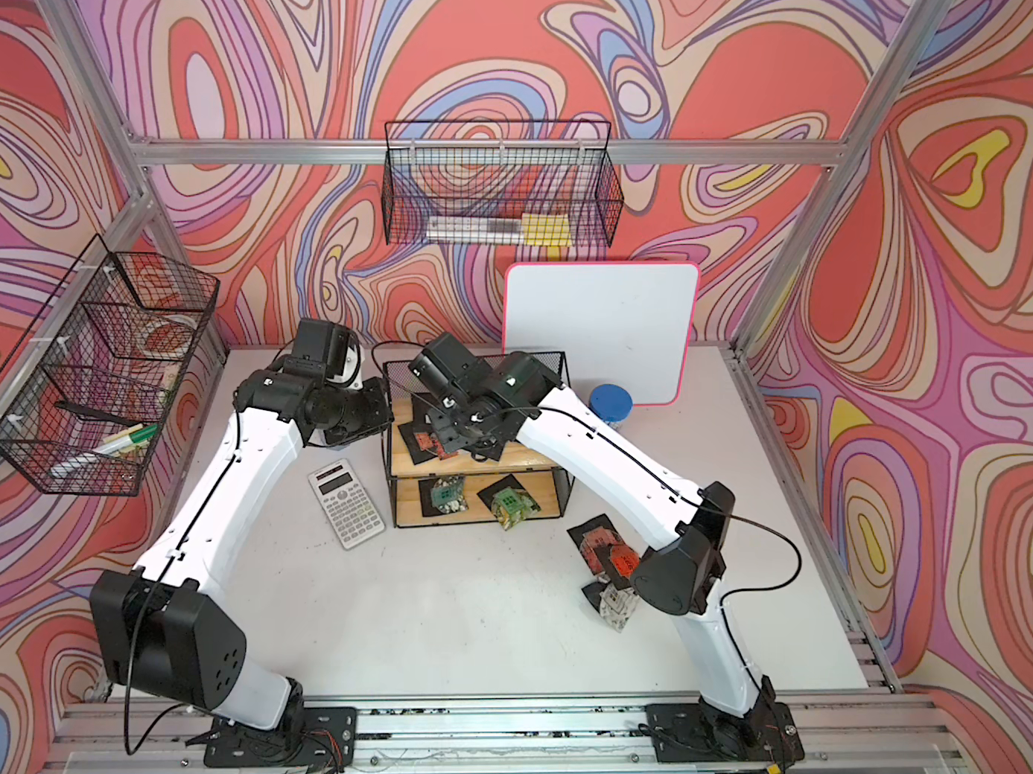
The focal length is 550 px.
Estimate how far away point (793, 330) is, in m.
1.09
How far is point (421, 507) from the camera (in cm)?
95.5
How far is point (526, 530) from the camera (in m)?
0.94
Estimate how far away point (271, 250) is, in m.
1.08
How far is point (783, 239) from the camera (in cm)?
105.9
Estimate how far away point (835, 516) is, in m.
0.97
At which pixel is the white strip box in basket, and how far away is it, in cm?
(442, 231), 83.6 cm
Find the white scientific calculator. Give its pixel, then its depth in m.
(343, 499), 0.971 m
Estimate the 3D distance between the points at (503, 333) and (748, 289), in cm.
57.3
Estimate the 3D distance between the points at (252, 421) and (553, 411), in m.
0.29
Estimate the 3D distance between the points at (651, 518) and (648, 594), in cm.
10.4
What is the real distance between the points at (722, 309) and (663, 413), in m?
0.30
